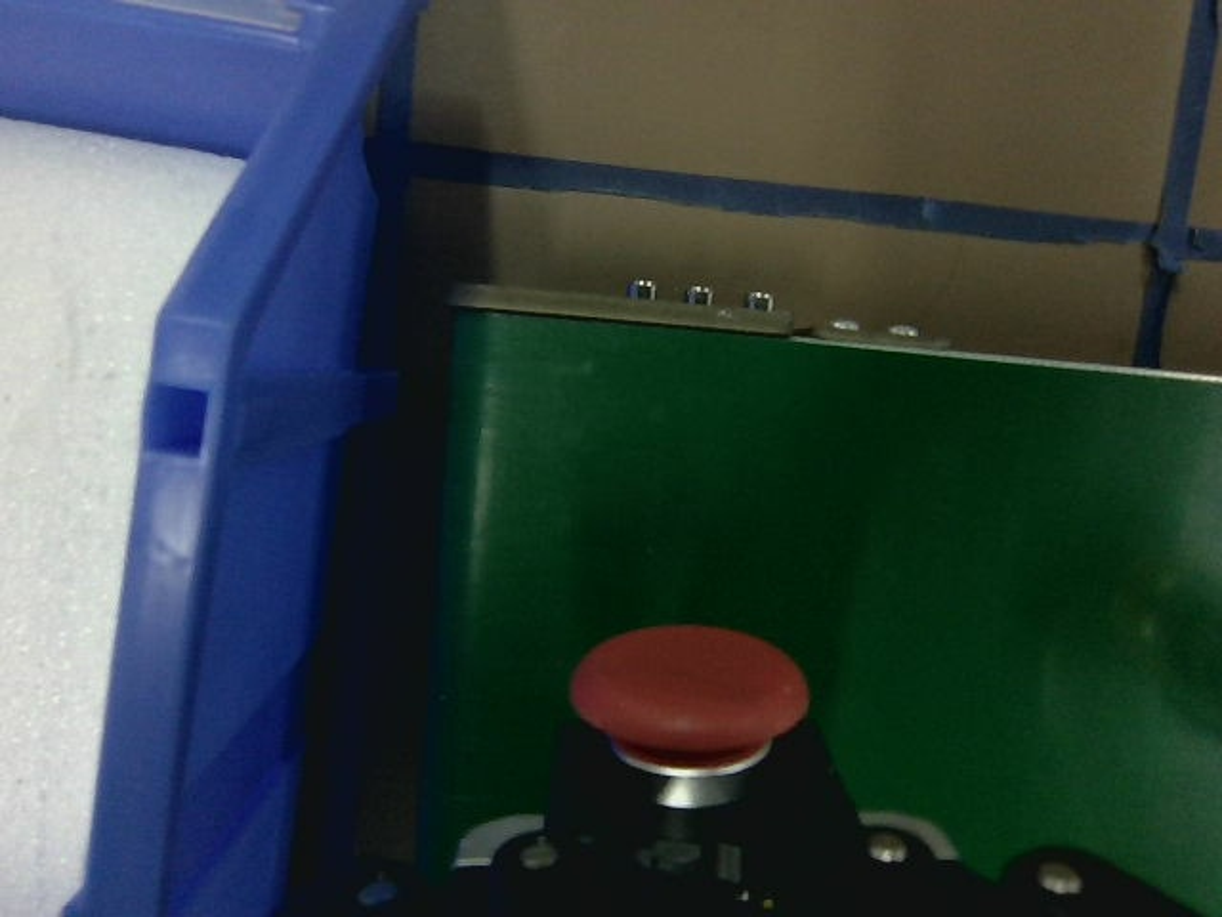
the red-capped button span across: 3.8 cm.
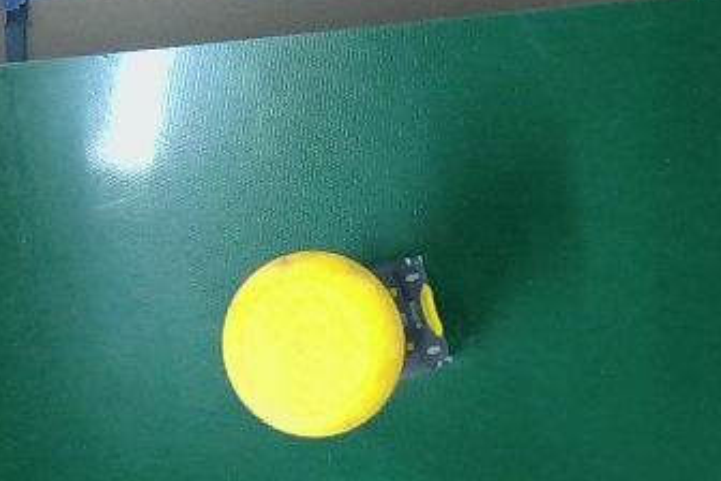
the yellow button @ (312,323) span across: 3.9 cm.
